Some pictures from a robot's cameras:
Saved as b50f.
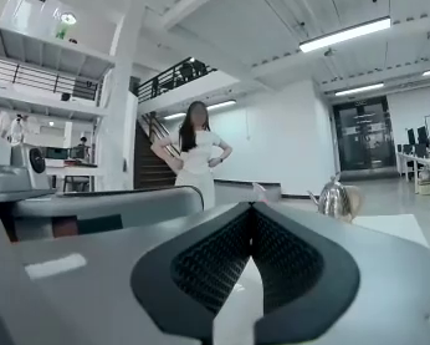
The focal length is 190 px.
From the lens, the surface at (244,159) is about 5.30 m away.
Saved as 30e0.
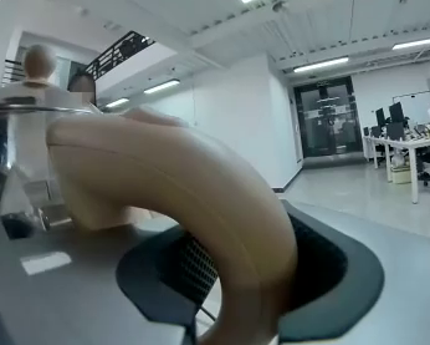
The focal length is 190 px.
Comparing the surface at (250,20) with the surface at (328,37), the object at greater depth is the surface at (328,37).
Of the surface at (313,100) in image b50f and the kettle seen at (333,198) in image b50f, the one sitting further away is the surface at (313,100) in image b50f.
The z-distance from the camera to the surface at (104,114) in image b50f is 1.49 m.
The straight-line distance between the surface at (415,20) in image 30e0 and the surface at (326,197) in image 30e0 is 3.87 m.
